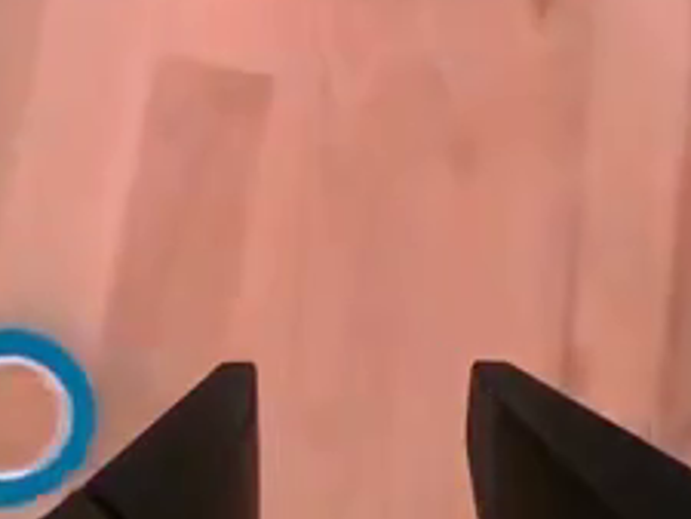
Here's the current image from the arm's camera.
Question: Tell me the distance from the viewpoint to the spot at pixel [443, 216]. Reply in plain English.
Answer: Approximately 42 centimeters.

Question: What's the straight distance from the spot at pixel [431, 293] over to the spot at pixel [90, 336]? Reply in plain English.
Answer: About 14 centimeters.

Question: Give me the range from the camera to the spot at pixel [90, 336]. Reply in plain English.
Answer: 37 centimeters or so.

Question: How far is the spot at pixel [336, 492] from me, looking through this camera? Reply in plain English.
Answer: It's about 39 centimeters away.

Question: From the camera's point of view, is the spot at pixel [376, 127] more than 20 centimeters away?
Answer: Yes.

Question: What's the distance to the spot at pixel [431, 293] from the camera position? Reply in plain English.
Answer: I'd say 41 centimeters.

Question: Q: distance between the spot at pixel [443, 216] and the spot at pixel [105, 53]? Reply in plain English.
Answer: My estimate is 15 centimeters.

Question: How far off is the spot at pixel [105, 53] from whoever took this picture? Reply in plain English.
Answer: Close to 39 centimeters.

